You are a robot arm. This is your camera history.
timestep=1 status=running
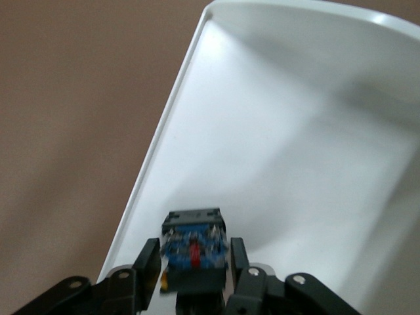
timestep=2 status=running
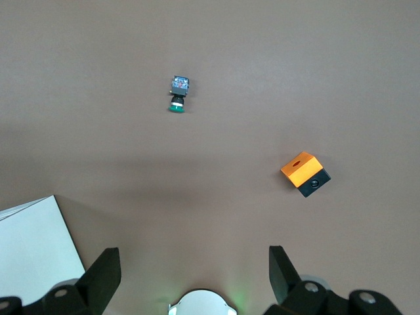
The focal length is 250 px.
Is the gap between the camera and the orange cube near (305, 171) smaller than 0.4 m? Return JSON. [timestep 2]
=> {"value": false}
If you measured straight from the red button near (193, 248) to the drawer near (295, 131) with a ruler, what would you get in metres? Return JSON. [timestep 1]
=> {"value_m": 0.122}
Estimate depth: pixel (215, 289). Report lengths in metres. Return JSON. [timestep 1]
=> {"value_m": 0.135}
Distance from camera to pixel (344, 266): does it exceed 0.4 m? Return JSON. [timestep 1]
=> {"value": false}
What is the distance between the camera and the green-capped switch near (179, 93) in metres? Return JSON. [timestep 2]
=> {"value_m": 0.581}
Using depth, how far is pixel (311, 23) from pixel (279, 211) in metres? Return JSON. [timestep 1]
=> {"value_m": 0.135}
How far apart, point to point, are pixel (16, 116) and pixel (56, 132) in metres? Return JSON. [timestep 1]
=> {"value_m": 0.053}
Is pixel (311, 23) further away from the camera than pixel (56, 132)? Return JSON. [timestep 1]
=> {"value": false}
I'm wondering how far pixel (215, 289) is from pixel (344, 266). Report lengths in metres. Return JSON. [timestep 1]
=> {"value_m": 0.133}
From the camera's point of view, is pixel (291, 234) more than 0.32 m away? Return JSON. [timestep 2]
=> {"value": true}
